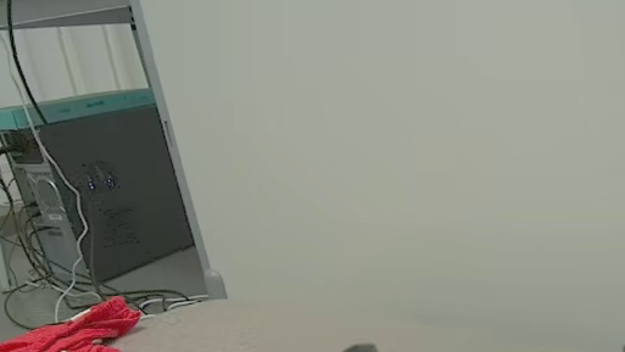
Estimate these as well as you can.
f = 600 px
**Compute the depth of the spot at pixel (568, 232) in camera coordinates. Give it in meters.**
0.71 m

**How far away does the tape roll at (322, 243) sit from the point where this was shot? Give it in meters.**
no tape roll visible

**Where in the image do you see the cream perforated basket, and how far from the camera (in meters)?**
can't see any cream perforated basket

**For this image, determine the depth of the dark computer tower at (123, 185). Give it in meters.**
2.09 m

